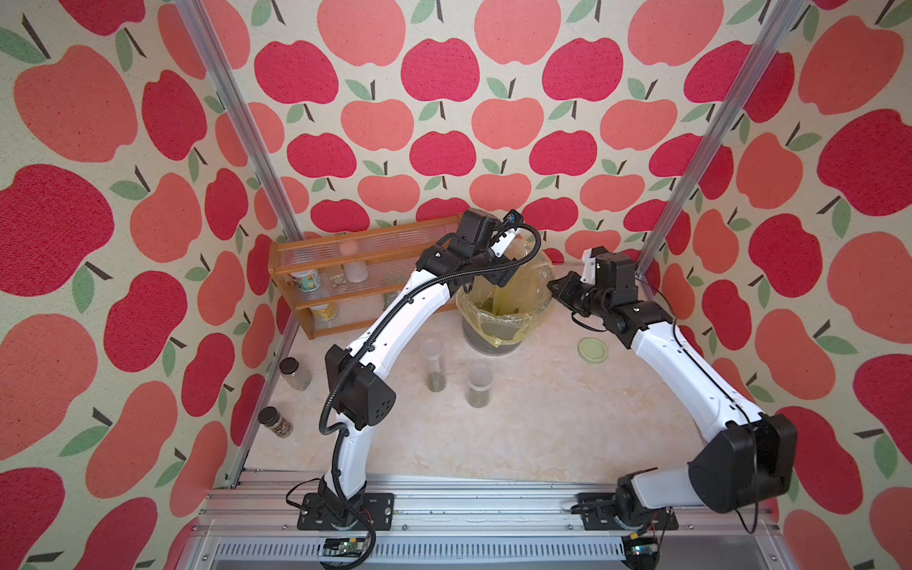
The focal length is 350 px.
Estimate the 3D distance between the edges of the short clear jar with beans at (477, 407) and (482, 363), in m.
0.132
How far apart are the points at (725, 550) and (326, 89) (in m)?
1.348
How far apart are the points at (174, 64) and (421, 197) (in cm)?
61.1
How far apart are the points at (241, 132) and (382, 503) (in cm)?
95.2
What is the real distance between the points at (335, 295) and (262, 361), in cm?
28.2
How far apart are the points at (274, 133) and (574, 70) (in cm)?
77.0
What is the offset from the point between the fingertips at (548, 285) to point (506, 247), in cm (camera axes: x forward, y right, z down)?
-12.2, -11.9, -7.2
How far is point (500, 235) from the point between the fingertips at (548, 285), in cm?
21.4
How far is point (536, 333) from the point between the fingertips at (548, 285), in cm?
26.7
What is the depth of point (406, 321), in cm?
53.1
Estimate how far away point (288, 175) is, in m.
1.006
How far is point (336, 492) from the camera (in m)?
0.633
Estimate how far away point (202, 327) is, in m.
0.754
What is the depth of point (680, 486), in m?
0.534
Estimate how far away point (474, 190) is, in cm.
106.1
